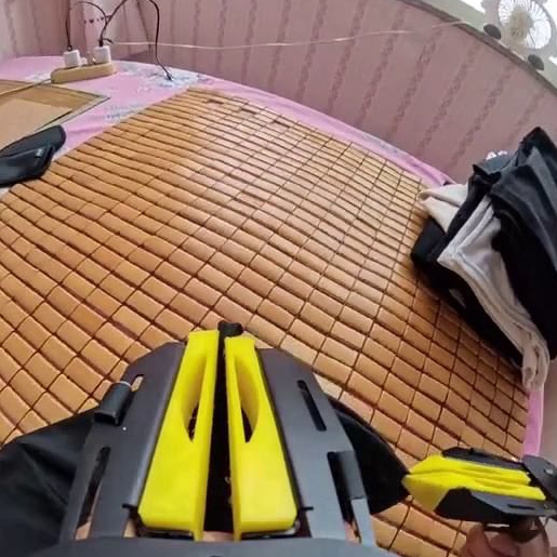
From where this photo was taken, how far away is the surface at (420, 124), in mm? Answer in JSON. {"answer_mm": 1046}
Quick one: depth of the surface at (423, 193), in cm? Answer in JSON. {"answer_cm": 49.6}
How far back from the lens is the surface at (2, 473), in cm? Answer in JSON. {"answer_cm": 14.8}
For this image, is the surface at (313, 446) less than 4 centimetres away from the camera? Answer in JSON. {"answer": false}
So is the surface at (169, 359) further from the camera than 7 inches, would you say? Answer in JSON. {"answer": false}
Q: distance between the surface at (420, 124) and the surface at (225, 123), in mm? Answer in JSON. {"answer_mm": 853}
